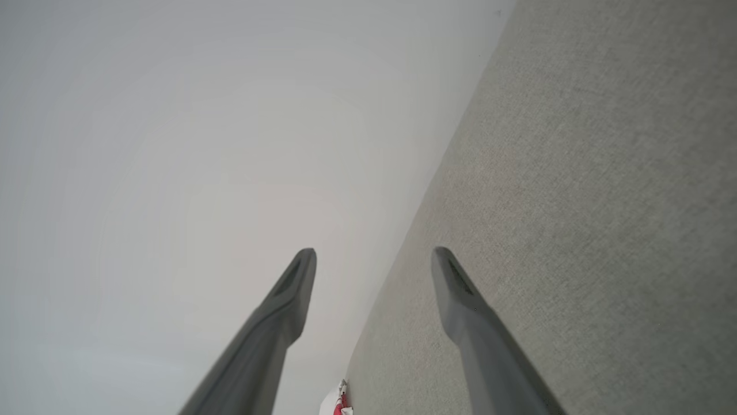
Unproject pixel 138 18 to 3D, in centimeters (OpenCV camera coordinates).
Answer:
(-36.6, -30.0, 43.5)

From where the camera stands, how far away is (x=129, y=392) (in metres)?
0.93

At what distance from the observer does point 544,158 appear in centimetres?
20.0

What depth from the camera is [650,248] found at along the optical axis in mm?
129

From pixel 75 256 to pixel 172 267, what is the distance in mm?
237

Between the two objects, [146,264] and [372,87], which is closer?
[372,87]

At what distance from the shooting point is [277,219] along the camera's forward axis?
0.64m

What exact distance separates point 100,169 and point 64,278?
37.0cm

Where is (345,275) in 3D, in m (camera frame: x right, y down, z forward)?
(-0.055, 0.178, 0.726)

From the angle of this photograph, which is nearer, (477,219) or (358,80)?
(477,219)

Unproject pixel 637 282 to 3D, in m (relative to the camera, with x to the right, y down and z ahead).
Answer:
(0.130, 0.037, 0.132)

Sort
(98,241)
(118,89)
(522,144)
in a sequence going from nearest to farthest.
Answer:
(522,144) → (118,89) → (98,241)

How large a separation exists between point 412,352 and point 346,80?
0.43 meters

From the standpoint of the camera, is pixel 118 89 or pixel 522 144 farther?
pixel 118 89

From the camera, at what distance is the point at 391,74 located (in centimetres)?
49.1

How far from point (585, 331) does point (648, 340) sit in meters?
0.03

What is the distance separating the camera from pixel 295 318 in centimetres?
8.8

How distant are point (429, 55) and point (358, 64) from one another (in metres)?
0.12

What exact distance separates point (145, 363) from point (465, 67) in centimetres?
120.3

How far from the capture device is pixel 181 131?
53.1cm

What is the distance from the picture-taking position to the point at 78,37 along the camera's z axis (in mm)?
442

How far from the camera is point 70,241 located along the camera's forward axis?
25.23 inches

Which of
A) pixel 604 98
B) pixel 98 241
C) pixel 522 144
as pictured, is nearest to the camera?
pixel 604 98
